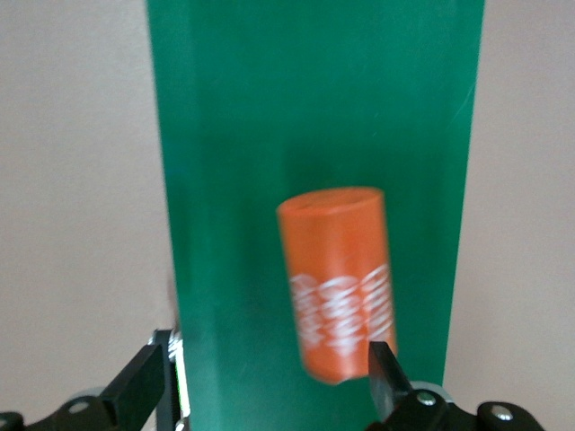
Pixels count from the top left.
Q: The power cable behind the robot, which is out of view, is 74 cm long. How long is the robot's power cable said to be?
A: 74 cm
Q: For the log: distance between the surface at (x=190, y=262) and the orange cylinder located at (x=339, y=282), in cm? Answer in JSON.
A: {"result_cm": 7.3}
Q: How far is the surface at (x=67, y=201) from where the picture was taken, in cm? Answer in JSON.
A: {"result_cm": 22.5}
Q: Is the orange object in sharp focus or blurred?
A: The orange object is blurred.
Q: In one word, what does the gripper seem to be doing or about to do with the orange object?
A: Grasping
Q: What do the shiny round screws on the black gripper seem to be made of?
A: Silvery metal
